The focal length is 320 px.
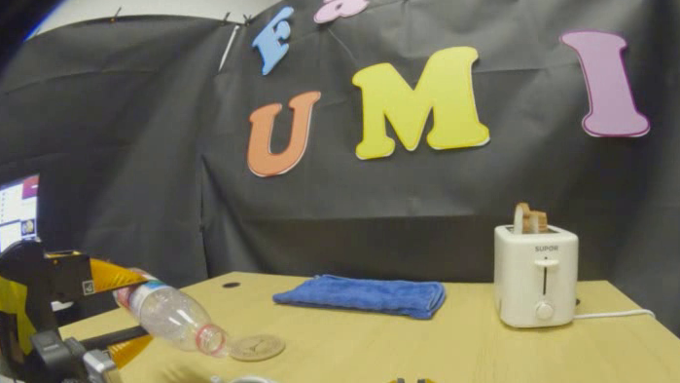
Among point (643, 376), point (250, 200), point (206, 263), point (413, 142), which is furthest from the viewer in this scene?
point (206, 263)

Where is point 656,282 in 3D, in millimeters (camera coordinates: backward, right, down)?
(-361, 645, 180)

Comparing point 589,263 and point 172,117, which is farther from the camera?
point 172,117

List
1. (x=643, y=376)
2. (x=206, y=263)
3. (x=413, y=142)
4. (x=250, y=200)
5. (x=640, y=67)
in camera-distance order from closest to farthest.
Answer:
1. (x=643, y=376)
2. (x=640, y=67)
3. (x=413, y=142)
4. (x=250, y=200)
5. (x=206, y=263)

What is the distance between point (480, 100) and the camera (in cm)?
64.5

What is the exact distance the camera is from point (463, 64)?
678 millimetres

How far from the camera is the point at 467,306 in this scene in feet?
1.681

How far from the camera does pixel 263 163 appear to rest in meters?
1.076

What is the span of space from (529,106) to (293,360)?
0.703m

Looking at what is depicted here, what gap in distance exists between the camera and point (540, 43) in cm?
54.6

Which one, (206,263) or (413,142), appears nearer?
(413,142)

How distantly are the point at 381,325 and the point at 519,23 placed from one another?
85.2cm

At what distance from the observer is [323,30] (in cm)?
103.4

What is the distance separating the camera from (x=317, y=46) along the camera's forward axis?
1.039 m

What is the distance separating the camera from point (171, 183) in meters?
1.146

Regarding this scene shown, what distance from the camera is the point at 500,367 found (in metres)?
0.277

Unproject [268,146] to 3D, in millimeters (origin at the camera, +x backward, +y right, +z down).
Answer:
(-1081, -260, -185)

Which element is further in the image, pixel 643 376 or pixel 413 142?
pixel 413 142

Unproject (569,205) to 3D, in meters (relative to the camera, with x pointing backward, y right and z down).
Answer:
(-0.514, 0.467, 0.012)

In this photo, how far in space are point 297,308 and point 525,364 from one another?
1.531 ft

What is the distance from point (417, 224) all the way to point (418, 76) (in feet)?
1.463

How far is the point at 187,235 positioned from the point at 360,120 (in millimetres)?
827

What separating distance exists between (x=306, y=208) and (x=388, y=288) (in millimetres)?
401
